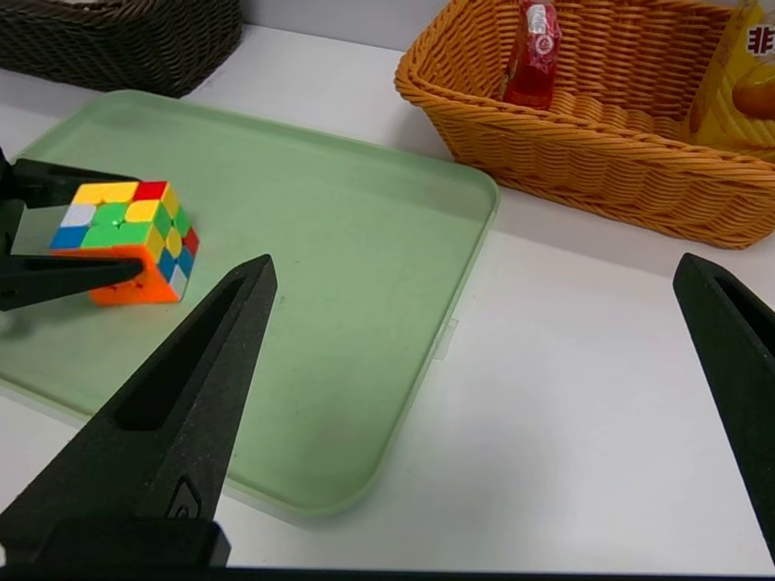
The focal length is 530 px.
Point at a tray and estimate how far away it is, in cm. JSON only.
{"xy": [368, 215], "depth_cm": 39.2}
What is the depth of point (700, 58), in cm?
40.5
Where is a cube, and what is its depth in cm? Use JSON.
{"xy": [123, 223], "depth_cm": 30.5}
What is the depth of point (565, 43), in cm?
43.9
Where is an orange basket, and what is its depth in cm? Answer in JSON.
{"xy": [590, 154], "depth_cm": 32.4}
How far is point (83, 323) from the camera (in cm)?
33.3
